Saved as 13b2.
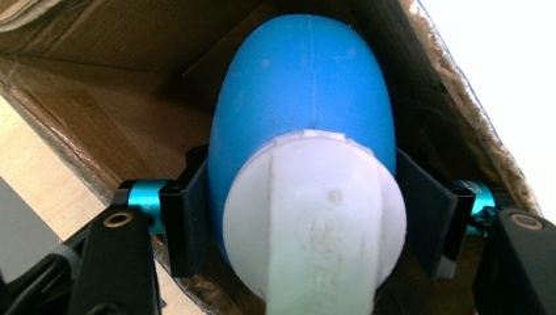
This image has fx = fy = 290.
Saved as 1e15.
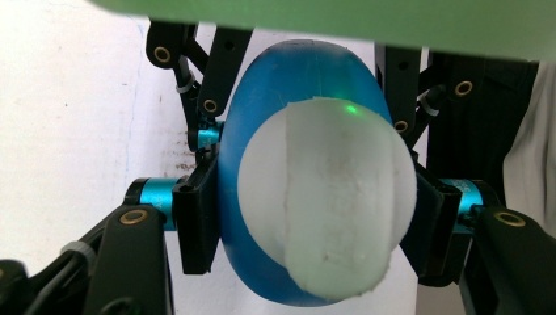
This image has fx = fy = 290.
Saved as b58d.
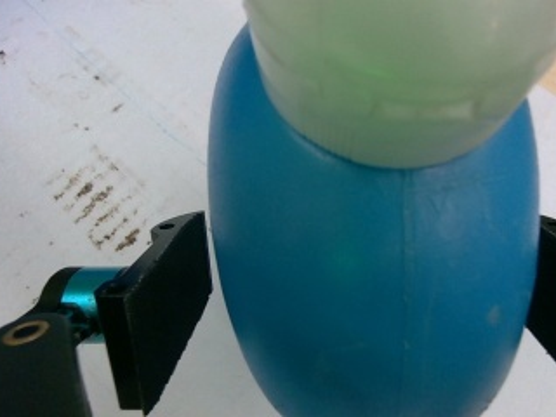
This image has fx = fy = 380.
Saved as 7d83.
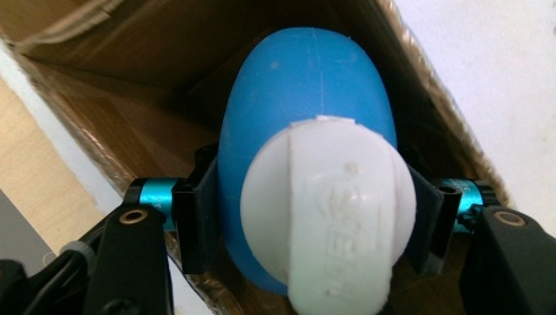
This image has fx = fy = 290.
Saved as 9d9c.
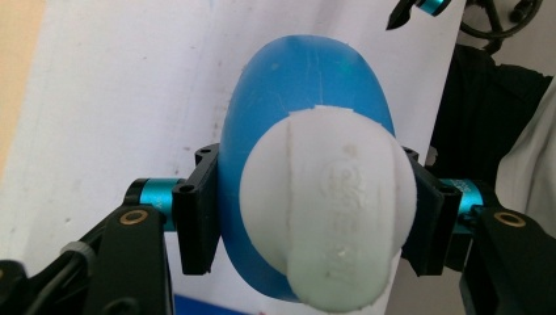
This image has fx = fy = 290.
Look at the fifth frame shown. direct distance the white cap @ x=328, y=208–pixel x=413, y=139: 35 cm
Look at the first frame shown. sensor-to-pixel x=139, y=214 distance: 7 cm
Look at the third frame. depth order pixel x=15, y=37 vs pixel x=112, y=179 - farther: pixel x=15, y=37
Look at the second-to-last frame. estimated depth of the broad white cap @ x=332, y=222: 5 cm
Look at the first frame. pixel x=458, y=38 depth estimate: 22 cm
